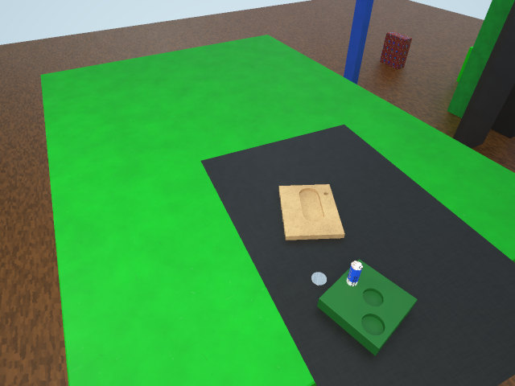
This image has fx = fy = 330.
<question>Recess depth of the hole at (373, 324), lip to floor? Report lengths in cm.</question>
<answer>0.7 cm</answer>
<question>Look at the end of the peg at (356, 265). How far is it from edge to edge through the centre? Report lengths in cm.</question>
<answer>1.4 cm</answer>
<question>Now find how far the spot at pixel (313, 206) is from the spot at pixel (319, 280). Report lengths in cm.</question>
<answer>14.9 cm</answer>
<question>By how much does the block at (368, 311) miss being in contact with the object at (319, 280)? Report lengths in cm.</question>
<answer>1.4 cm</answer>
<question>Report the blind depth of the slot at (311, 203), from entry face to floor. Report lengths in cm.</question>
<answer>0.6 cm</answer>
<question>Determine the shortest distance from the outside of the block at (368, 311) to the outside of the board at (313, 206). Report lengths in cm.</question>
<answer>5.7 cm</answer>
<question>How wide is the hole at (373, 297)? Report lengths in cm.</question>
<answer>2.6 cm</answer>
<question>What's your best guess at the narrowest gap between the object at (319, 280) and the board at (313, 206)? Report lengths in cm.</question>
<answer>6.3 cm</answer>
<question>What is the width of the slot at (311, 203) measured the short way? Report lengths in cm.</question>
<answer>3.6 cm</answer>
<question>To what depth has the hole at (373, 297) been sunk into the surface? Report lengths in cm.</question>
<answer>0.6 cm</answer>
